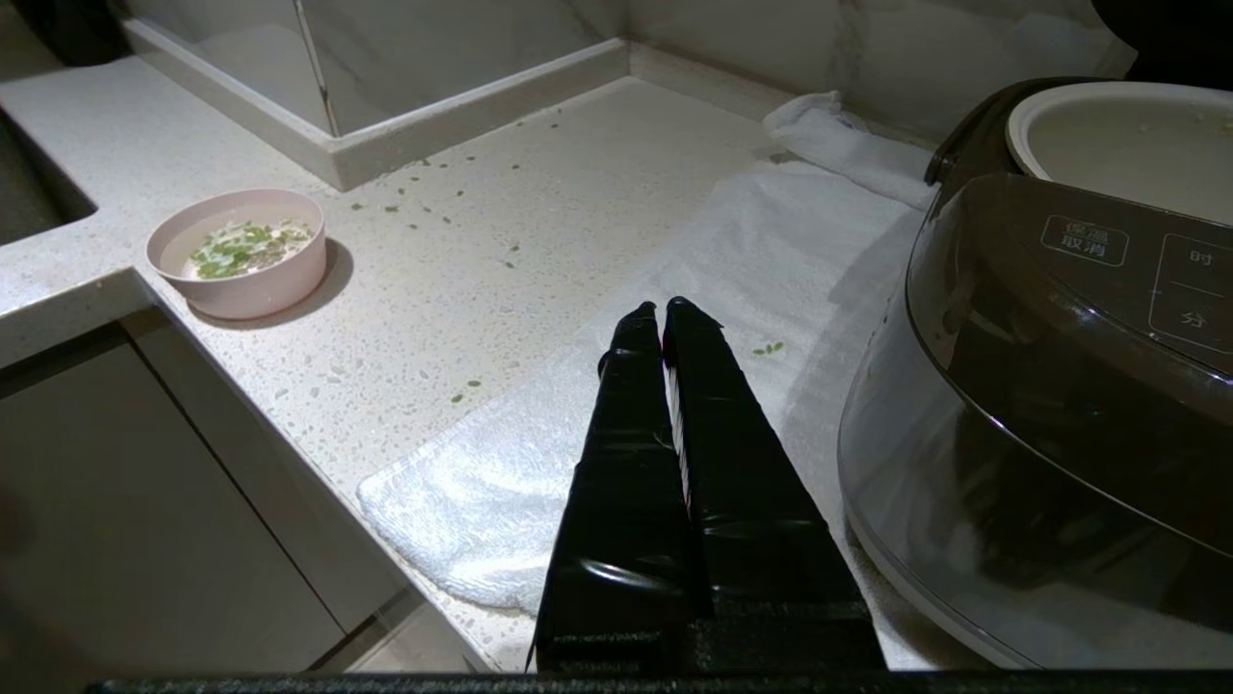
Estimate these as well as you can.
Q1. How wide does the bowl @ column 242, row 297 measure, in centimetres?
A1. 12.2 cm

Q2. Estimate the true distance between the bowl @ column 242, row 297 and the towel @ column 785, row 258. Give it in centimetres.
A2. 40.9 cm

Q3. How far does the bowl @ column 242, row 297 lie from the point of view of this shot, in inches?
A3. 17.1 in

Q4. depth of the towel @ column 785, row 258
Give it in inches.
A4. 20.2 in

